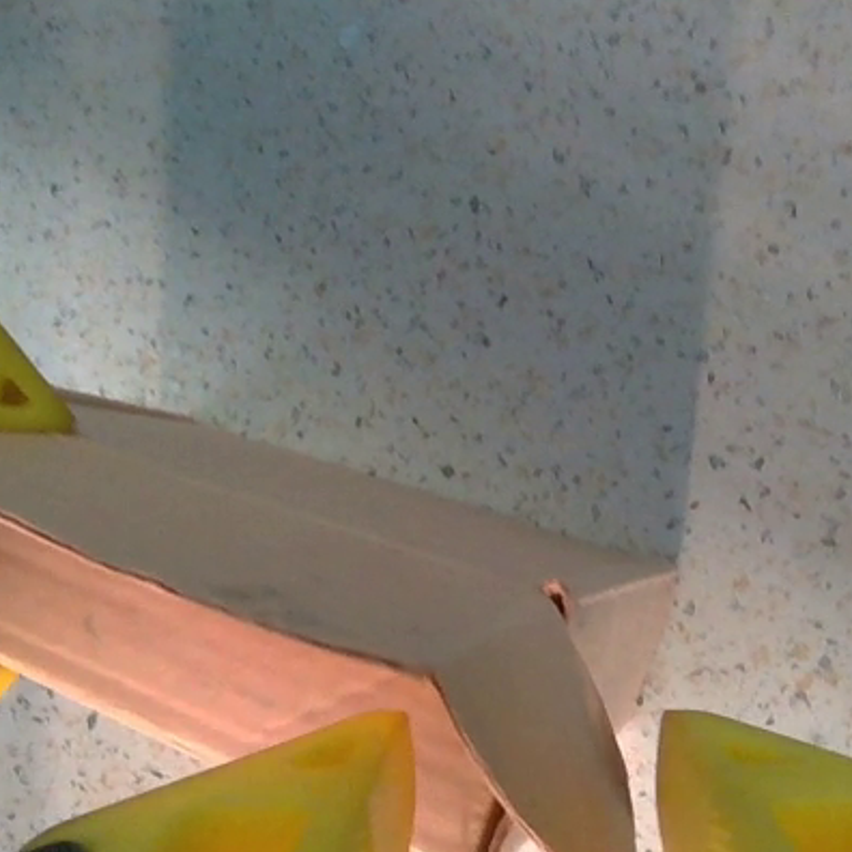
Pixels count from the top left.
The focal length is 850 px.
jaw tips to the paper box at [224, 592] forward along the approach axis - 1.5 centimetres
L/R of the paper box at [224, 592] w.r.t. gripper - left
